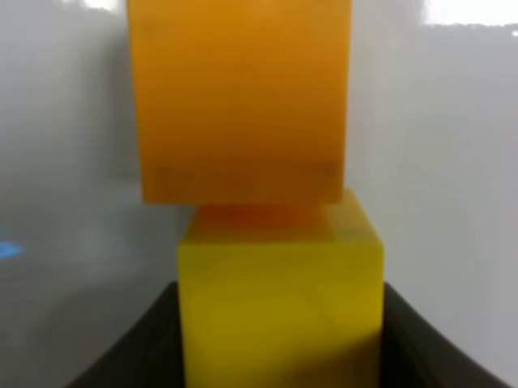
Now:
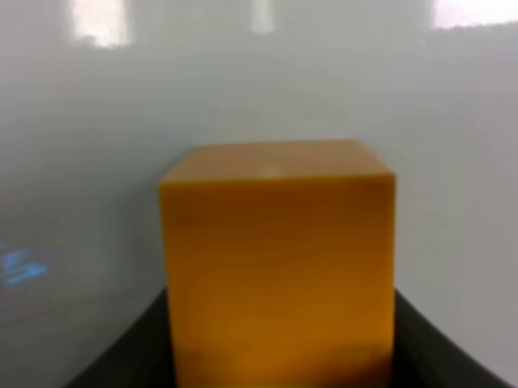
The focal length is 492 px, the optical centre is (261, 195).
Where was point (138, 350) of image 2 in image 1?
on the gripper
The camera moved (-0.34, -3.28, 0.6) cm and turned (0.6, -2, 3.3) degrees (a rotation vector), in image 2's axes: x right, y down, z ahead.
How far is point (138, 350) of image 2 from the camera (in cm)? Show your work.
In image 1: it moves with the camera, so can't triangulate
Depth by eye ≈ 11.0 cm
